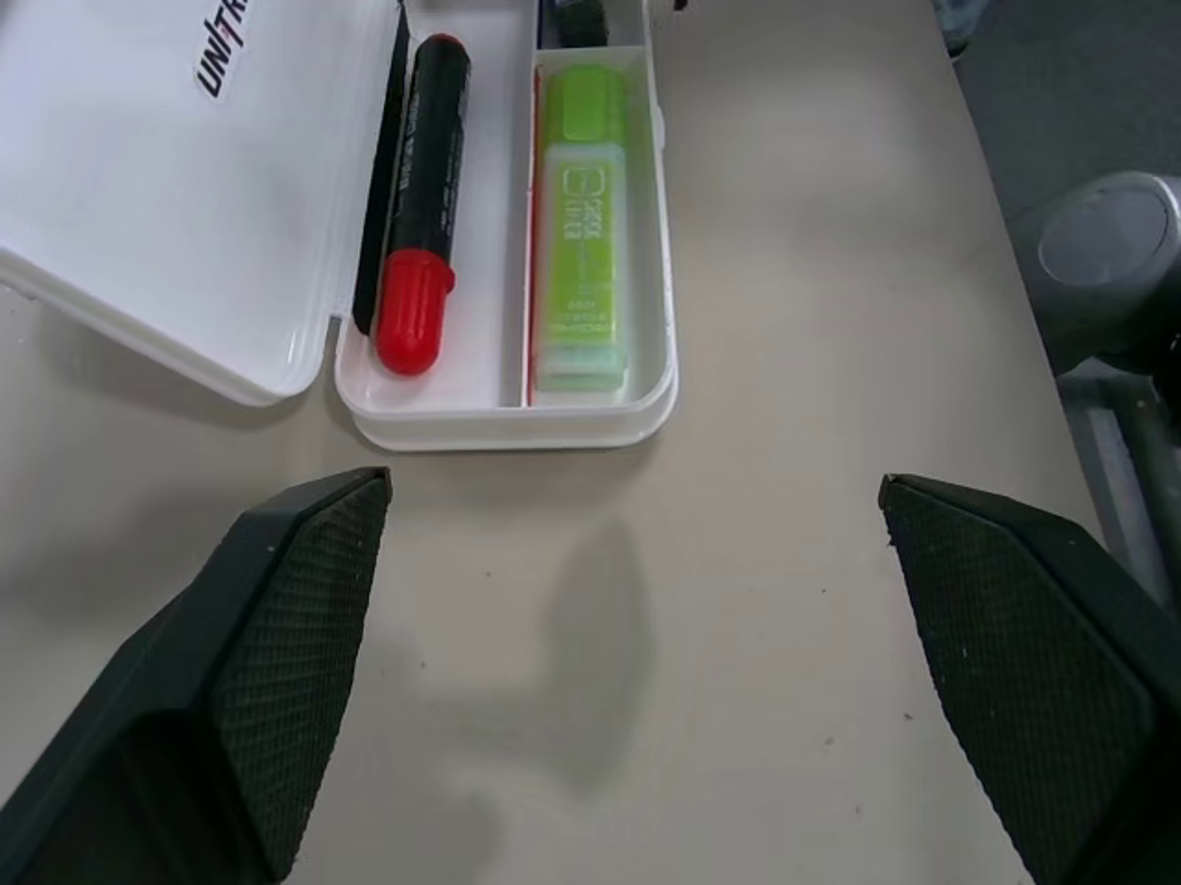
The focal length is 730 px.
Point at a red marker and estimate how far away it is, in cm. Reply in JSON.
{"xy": [416, 275], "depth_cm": 19.5}
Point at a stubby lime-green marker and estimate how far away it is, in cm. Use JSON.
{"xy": [580, 345], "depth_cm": 19.3}
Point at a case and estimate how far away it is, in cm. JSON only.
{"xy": [187, 100], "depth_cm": 15.4}
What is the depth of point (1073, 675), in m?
0.064
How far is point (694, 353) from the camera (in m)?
0.198
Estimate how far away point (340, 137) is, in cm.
20.6
